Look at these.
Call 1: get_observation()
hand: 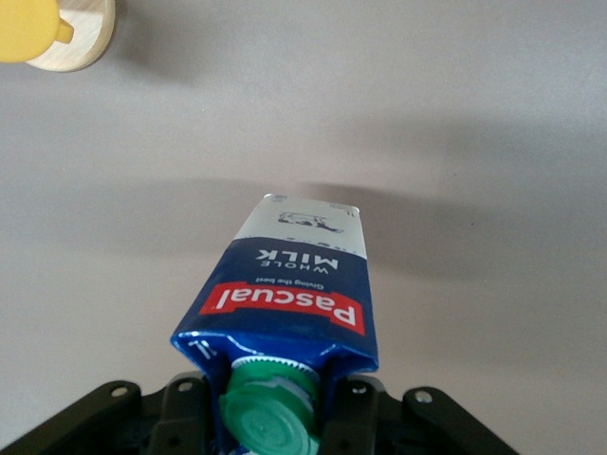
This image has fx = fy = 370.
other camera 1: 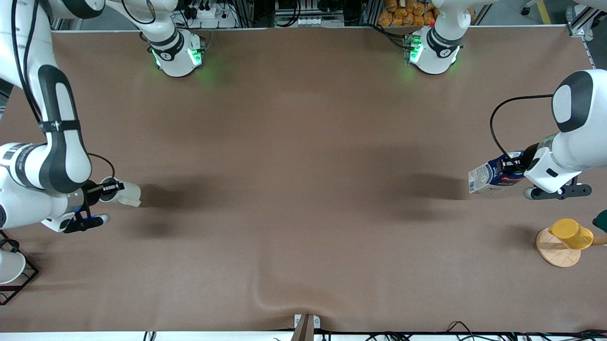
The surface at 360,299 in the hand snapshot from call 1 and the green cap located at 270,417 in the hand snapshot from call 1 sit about 49 mm from each other.
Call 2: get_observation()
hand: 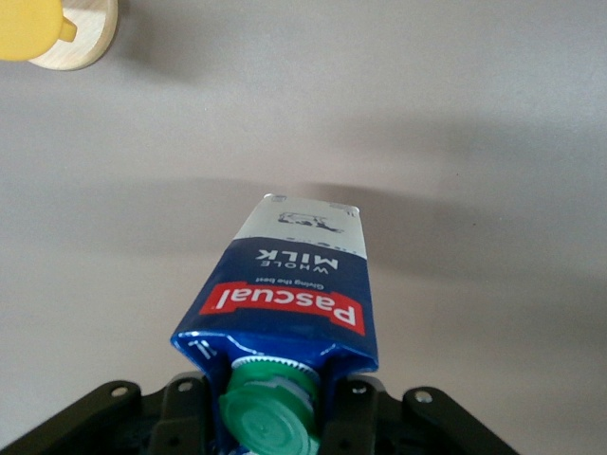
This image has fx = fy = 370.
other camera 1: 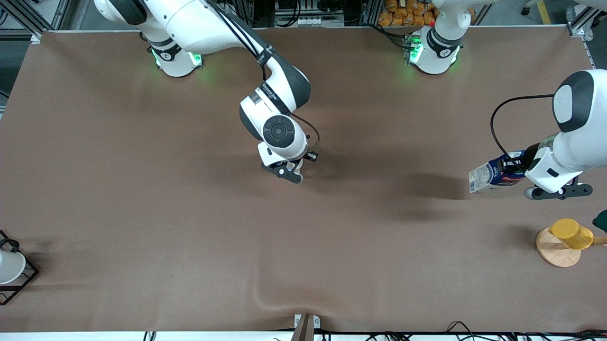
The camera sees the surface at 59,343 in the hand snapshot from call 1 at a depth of 493 mm.
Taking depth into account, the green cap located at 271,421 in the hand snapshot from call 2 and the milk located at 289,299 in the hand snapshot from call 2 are 37 mm apart.
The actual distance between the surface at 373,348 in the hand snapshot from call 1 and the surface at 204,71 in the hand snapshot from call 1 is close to 340 mm.
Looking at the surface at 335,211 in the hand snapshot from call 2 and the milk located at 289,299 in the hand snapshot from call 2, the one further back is the surface at 335,211 in the hand snapshot from call 2.
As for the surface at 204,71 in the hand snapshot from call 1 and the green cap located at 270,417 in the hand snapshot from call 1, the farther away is the surface at 204,71 in the hand snapshot from call 1.
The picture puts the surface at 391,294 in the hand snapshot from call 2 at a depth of 426 mm.
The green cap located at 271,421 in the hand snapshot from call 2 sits 107 mm from the camera.
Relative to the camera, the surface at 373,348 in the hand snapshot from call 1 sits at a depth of 111 mm.
